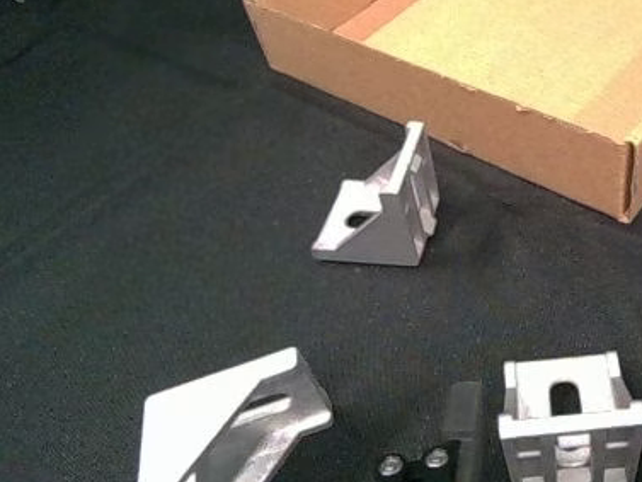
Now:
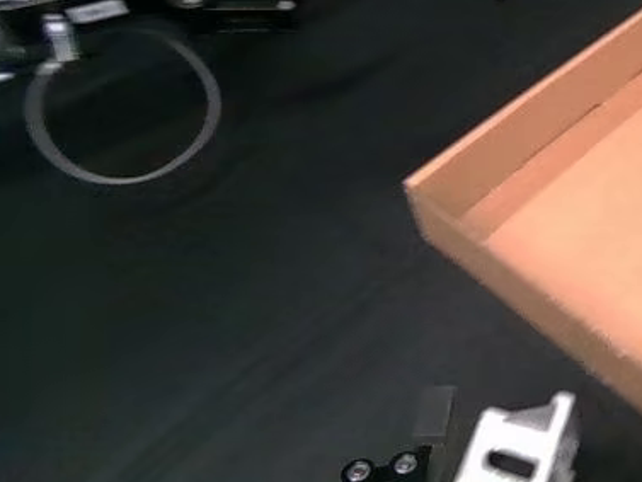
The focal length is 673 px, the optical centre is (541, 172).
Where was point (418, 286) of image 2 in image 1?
[267, 105]
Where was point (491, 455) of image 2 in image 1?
[353, 217]
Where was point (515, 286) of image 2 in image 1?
[365, 72]
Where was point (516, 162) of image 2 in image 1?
[363, 0]
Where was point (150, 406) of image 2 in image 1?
out of view
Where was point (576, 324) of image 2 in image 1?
[427, 80]
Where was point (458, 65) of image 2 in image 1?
out of view
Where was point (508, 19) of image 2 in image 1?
out of view
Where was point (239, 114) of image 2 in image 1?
out of view
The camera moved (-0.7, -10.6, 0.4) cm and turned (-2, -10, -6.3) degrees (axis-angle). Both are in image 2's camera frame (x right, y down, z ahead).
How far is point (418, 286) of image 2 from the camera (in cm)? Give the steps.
Same point in image 1: (267, 105)
Lens distortion: small
With the camera's turn undone = (267, 105) rotated by (2, 10, 6.3) degrees = (405, 63)
Parallax in y = 63 - 286 = -223 px
Pixels from centre = 63 - 172 = -109 px
Depth = (focal length * move down - pixels from centre * move ahead) / parallax = (673 * (-10.6) - (-109) * 0.4) / (-223) = (-7133.8 - (-43.6)) / (-223) = -7090.2 / (-223) = 31.8 cm
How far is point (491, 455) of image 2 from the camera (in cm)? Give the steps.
Same point in image 1: (353, 217)
Lens distortion: small
With the camera's turn undone = (353, 217) rotated by (2, 10, 6.3) degrees = (473, 178)
Parallax in y = 178 - 455 = -277 px
Pixels from centre = 178 - 172 = 6 px
Depth = (focal length * move down - pixels from centre * move ahead) / parallax = (673 * (-10.6) - 6 * 0.4) / (-277) = (-7133.8 - 2.4) / (-277) = -7136.2 / (-277) = 25.8 cm
